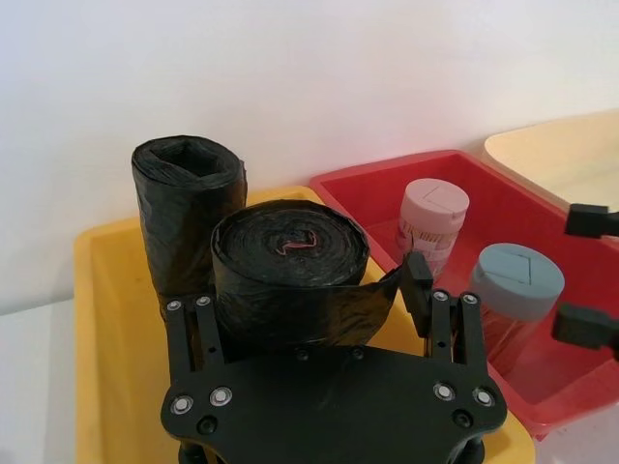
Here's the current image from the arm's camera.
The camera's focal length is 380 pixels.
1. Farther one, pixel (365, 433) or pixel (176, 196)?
pixel (176, 196)
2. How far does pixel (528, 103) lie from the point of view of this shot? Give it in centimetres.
43.9 cm
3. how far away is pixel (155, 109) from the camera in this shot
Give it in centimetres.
25.0 cm
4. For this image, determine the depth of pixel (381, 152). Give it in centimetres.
37.1 cm
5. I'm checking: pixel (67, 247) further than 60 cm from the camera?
no
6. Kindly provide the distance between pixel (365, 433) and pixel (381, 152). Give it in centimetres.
31.0 cm
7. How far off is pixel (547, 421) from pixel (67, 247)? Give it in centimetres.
31.3 cm
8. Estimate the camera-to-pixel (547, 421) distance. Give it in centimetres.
17.5 cm
